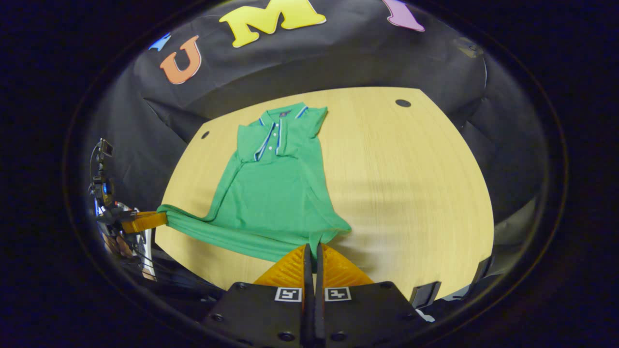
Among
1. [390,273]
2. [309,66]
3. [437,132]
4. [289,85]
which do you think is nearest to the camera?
[390,273]

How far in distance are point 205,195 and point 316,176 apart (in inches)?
12.90

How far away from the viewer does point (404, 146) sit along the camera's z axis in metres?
0.302

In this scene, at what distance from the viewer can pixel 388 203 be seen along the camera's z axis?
0.251 meters

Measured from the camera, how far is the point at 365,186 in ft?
0.919

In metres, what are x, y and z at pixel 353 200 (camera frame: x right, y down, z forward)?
(0.077, 0.046, 0.272)

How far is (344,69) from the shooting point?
41.8 centimetres

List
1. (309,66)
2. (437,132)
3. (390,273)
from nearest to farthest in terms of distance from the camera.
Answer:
(390,273)
(437,132)
(309,66)

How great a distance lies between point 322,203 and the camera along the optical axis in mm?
283

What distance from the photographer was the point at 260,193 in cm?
33.0

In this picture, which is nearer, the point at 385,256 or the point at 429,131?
the point at 385,256

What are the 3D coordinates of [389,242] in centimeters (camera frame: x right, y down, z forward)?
(13.1, 12.2, 21.4)

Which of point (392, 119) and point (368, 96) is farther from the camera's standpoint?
point (368, 96)

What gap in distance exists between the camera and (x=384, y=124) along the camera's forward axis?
0.350 metres

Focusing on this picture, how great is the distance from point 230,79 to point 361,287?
2.448 ft

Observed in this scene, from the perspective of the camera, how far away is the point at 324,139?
1.220ft

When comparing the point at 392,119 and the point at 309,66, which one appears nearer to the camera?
the point at 392,119

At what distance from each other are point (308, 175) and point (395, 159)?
7.45 inches

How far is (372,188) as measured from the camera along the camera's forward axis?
27.4 centimetres

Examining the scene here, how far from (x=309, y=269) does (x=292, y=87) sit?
649 millimetres

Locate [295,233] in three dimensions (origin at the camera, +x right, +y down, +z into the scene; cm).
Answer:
(-2.7, 11.3, 26.4)

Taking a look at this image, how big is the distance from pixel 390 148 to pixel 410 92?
0.378 m

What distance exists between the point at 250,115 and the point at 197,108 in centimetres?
37.1
